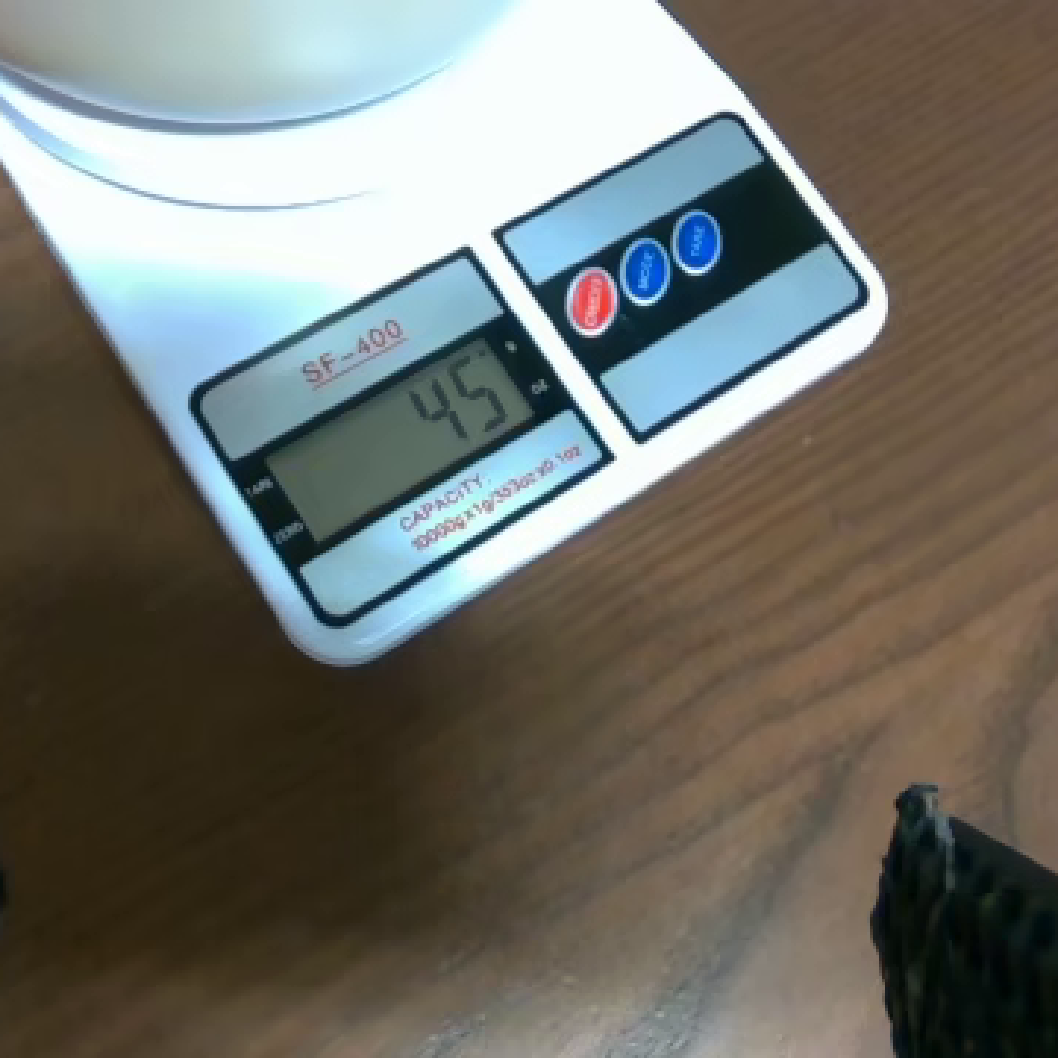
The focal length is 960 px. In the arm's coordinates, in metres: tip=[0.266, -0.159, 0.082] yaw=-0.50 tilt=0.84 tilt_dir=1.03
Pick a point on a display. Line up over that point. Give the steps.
Display: pixel (448, 409)
Going straight down, the gripper lands at: (414, 890)
Offset right in the picture ≈ 0.004 m
Offset up in the picture ≈ 0.090 m
Picture right, in the arm's axes = (cos(yaw), sin(yaw)) = (cos(-0.50), sin(-0.50)) = (0.878, -0.479)
Picture up, in the arm's axes = (-sin(yaw), cos(yaw)) = (0.479, 0.878)
Move = offset right × picture right + offset up × picture up = 0.004 × (0.878, -0.479) + 0.090 × (0.479, 0.878) = (0.047, 0.077) m
Goal = tip + move = (0.266, -0.159) + (0.047, 0.077) = (0.313, -0.082) m
Length of the move = √(0.047² + 0.077²) = 0.090 m
Lined up before the move (within 0.02 m)? 0.090 ≥ 0.02, so no
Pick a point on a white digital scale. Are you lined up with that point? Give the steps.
White digital scale: pixel (459, 295)
Going straight down, the gripper lands at: (414, 890)
Offset right in the picture ≈ 0.007 m
Offset up in the picture ≈ 0.115 m
Picture right, in the arm's axes = (cos(yaw), sin(yaw)) = (cos(-0.50), sin(-0.50)) = (0.878, -0.479)
Picture up, in the arm's axes = (-sin(yaw), cos(yaw)) = (0.479, 0.878)
Move = offset right × picture right + offset up × picture up = 0.007 × (0.878, -0.479) + 0.115 × (0.479, 0.878) = (0.061, 0.098) m
Goal = tip + move = (0.266, -0.159) + (0.061, 0.098) = (0.327, -0.061) m
Length of the move = √(0.061² + 0.098²) = 0.115 m
Lined up (within 0.02 m)? 0.115 ≥ 0.02, so no
